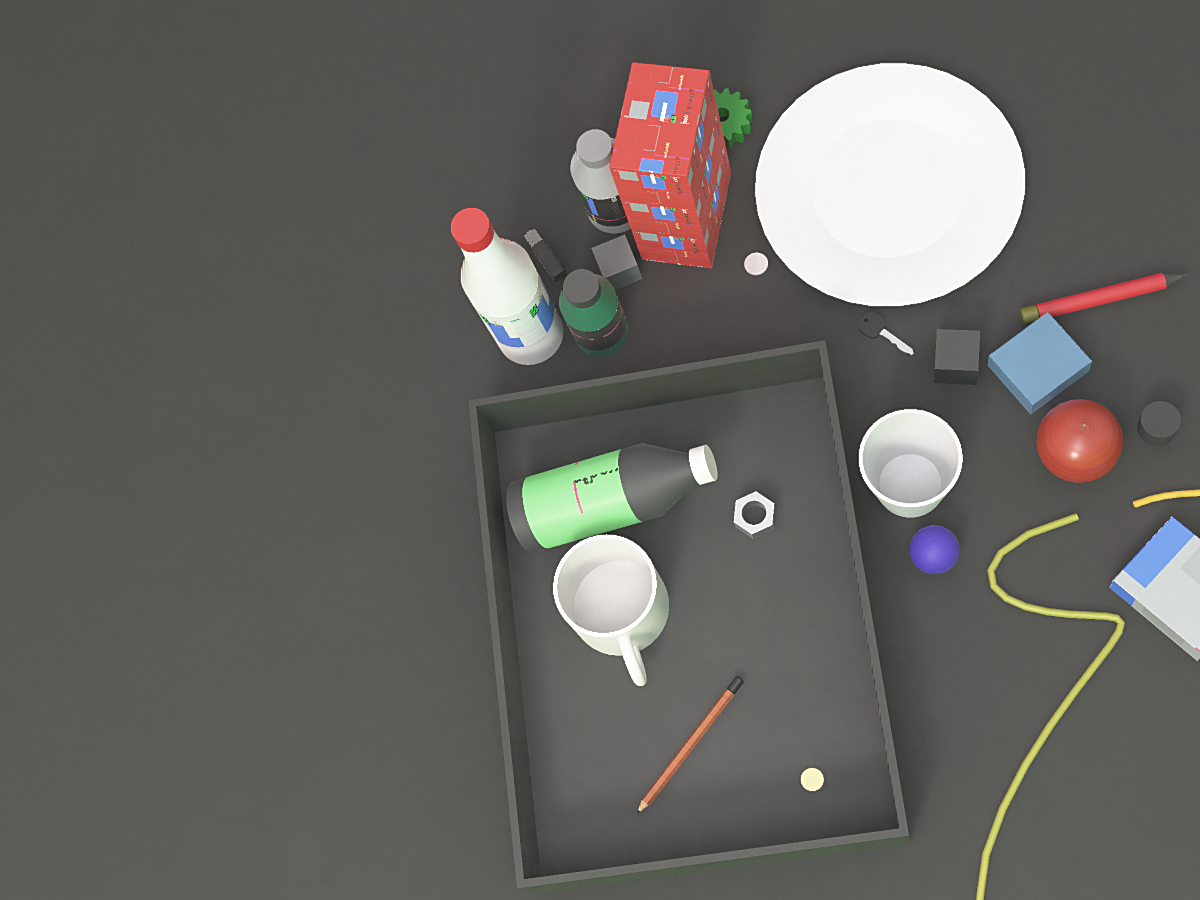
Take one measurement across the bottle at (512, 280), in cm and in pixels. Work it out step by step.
Physical size ~ 5.9 cm
Endpoints: (471, 302), (535, 268)
Size in pixels = sqrt((535 - 471)**2 + (302 - 268)**2) = 72 px
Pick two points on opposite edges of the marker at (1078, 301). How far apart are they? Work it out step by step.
Physical size ~ 14.1 cm
Endpoints: (1020, 316), (1186, 275)
Size in pixels = sqrt((1186 - 1020)**2 + (316 - 275)**2) = 171 px
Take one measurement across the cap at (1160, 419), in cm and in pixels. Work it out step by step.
Physical size ~ 3.8 cm
Endpoints: (1150, 444), (1167, 402)
Size in pixels = sqrt((1167 - 1150)**2 + (444 - 402)**2) = 45 px
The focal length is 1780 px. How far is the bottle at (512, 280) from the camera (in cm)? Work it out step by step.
Distance = focal length * physical size / size in pixels = 1780 * 5.9 / 72 = 145.9 cm
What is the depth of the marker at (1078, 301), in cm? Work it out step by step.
Distance = focal length * physical size / size in pixels = 1780 * 14.1 / 171 = 146.8 cm
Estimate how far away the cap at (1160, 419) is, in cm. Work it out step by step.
Distance = focal length * physical size / size in pixels = 1780 * 3.8 / 45 = 150.3 cm
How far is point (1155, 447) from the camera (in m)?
1.457
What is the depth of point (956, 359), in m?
1.470
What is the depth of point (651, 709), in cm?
145.9
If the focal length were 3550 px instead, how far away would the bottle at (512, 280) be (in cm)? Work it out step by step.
Distance = focal length * physical size / size in pixels = 3550 * 5.9 / 72 = 290.9 cm
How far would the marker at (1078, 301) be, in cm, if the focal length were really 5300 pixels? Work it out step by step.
Distance = focal length * physical size / size in pixels = 5300 * 14.1 / 171 = 437.0 cm
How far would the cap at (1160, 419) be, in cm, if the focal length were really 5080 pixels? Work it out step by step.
Distance = focal length * physical size / size in pixels = 5080 * 3.8 / 45 = 429.0 cm
